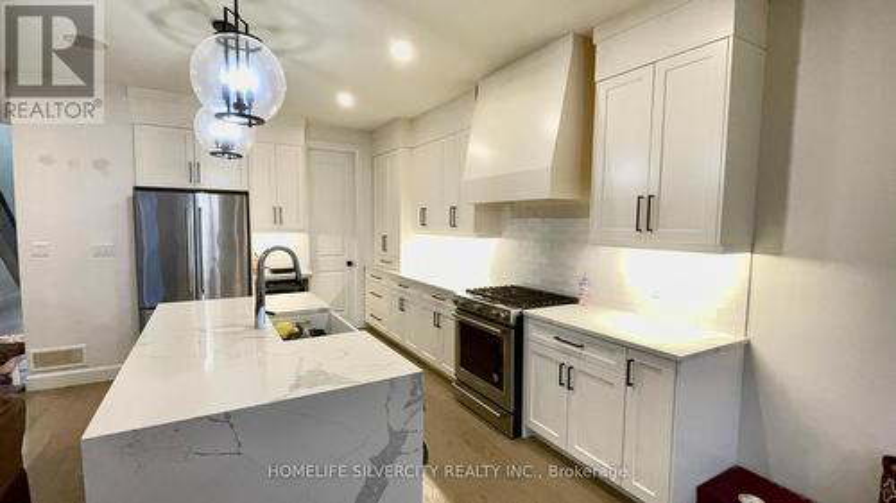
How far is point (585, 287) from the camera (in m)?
2.959
